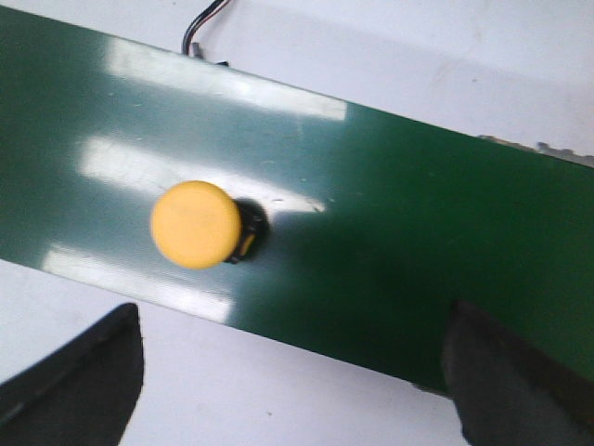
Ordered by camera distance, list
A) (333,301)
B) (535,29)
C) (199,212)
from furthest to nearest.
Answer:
(535,29), (333,301), (199,212)

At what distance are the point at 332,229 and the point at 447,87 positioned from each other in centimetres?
14.8

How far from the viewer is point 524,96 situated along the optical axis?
0.330 metres

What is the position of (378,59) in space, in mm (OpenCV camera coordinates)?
(61, -111, 335)

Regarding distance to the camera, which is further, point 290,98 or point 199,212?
point 290,98

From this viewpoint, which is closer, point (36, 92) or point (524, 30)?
point (36, 92)

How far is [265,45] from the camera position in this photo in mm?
335

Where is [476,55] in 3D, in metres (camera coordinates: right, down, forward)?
(0.132, -0.114, 0.334)

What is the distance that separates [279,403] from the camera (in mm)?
336

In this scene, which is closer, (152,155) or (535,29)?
(152,155)

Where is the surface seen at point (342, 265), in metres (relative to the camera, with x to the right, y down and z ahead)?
(0.028, 0.031, 0.267)

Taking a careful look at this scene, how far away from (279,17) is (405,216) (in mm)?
177

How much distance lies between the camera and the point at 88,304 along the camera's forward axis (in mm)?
342

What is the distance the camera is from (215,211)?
18.4cm

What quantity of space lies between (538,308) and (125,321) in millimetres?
242

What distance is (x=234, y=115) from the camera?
0.270 m

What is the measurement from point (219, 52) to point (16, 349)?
0.266 metres

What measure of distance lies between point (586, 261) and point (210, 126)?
230 mm

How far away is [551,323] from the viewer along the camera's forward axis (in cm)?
26.3

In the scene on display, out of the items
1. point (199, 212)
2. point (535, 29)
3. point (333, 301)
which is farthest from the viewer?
point (535, 29)

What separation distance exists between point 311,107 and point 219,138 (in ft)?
0.188

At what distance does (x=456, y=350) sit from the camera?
0.109 meters

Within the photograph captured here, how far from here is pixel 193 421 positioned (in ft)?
1.105
